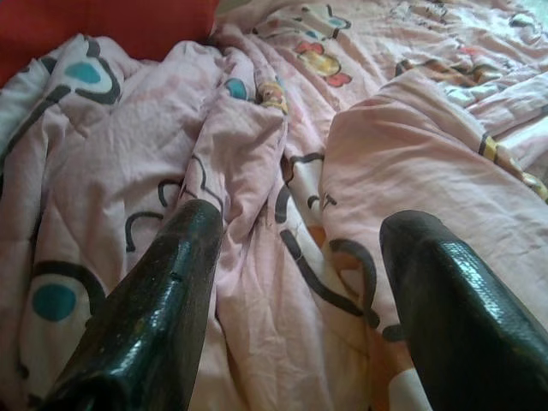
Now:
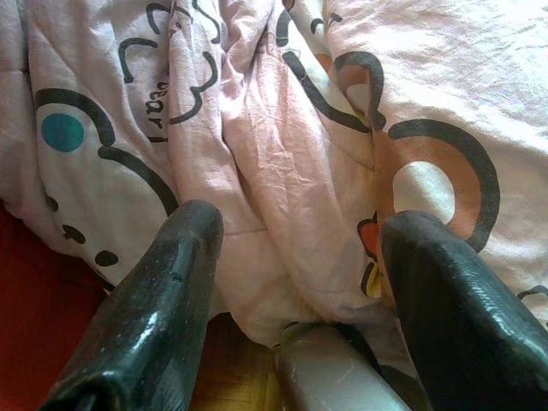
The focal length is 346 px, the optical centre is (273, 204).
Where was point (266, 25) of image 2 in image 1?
[267, 199]
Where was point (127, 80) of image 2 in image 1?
[129, 250]
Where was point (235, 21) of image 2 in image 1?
[238, 196]
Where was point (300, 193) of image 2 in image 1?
[290, 384]
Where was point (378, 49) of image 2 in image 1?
[370, 243]
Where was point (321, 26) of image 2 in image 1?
[317, 202]
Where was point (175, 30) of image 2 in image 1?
hidden
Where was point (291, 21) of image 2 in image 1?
[290, 197]
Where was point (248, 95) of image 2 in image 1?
[244, 271]
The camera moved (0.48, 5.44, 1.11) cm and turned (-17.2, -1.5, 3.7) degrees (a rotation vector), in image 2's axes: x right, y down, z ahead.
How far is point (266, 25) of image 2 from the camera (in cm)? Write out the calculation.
In image 1: (267, 199)
Lens distortion: small
Without the rotation = (267, 199) rotated by (17.2, 1.5, -3.7) degrees = (272, 92)
Disparity in y = 92 - 25 = 67 px
Pixels from centre = 92 - 204 = -112 px
Depth = (focal length * move down - pixels from centre * move ahead) / disparity = (346 * 5.44 - (-112) * 1.11) / 67 = (1882.24 - (-124.32)) / 67 = 2006.56 / 67 = 29.9 cm
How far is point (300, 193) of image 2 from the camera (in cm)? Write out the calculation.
In image 1: (290, 384)
Lens distortion: small
Without the rotation = (290, 384) rotated by (17.2, 1.5, -3.7) degrees = (304, 265)
Disparity in y = 265 - 193 = 72 px
Pixels from centre = 265 - 204 = 61 px
Depth = (focal length * move down - pixels from centre * move ahead) / disparity = (346 * 5.44 - 61 * 1.11) / 72 = (1882.24 - 67.71) / 72 = 1814.53 / 72 = 25.2 cm
